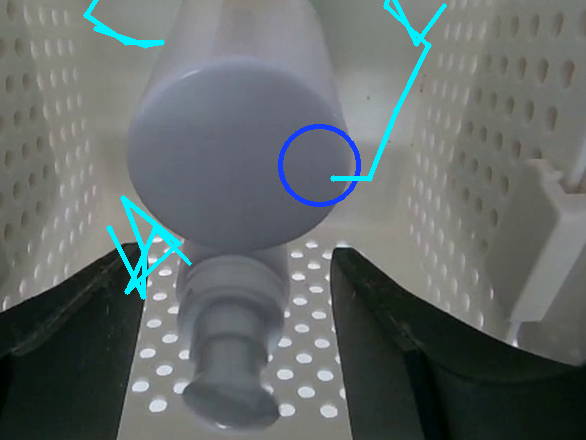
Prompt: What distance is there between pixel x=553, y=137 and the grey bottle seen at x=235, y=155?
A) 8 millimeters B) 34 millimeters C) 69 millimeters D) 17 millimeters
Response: C

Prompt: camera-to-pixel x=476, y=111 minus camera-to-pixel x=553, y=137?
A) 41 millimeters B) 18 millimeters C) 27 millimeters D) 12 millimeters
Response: A

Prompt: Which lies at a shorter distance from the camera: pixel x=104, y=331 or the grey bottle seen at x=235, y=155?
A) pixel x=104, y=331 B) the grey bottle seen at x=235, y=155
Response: B

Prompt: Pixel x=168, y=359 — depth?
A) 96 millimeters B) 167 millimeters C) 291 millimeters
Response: B

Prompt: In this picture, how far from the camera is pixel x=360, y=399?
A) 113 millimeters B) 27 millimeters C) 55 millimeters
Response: A

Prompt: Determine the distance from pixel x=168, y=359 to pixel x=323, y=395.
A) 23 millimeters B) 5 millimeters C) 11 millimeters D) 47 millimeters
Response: D

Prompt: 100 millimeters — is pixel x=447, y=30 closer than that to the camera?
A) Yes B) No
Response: B

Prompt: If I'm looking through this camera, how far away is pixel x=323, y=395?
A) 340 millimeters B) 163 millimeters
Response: B

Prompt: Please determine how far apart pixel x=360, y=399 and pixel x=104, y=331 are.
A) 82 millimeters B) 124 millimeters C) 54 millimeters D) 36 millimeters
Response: C

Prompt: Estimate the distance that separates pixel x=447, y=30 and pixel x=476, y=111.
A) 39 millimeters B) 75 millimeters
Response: A

